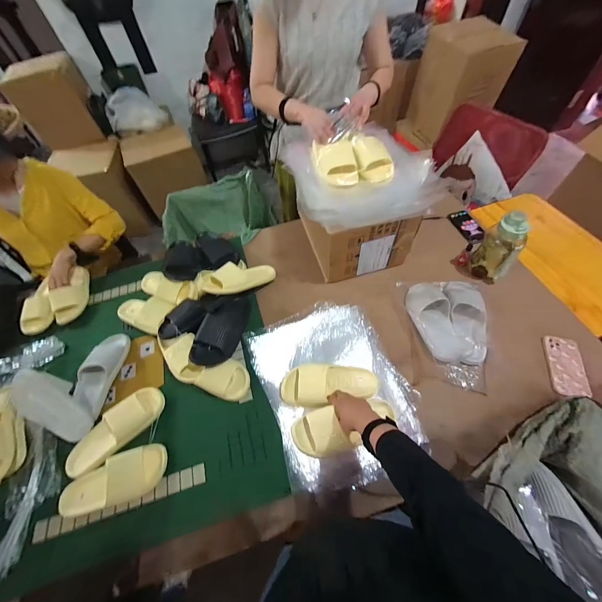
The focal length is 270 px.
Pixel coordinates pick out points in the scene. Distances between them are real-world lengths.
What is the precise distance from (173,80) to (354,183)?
1.857 m

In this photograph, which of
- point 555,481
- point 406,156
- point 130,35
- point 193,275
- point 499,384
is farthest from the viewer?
point 130,35

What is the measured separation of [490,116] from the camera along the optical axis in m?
1.047

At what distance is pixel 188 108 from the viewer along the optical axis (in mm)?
1917

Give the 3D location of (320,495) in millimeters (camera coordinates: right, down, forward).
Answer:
(44, 435, 599)

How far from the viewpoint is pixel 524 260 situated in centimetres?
92.3

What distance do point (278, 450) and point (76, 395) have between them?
1.865 ft

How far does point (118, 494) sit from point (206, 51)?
2.284m

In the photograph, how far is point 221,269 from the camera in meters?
0.803

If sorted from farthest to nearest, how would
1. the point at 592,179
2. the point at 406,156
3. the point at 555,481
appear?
the point at 592,179 > the point at 406,156 > the point at 555,481

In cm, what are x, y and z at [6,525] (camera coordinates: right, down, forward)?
(-65.7, 50.1, 59.9)

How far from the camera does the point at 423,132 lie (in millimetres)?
1807

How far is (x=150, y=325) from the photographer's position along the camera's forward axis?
0.771 meters

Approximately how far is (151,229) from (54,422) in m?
1.560

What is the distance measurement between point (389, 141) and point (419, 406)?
79.8 centimetres

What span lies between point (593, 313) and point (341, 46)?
1093 mm

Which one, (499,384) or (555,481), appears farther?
(499,384)

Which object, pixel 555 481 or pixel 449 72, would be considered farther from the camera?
pixel 449 72

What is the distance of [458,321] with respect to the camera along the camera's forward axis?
2.498 feet

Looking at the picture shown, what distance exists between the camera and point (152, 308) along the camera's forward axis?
2.632ft

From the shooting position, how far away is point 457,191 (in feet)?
3.788

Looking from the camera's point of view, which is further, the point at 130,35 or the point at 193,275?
the point at 130,35

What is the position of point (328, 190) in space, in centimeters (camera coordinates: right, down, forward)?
(7.9, -31.5, 76.1)
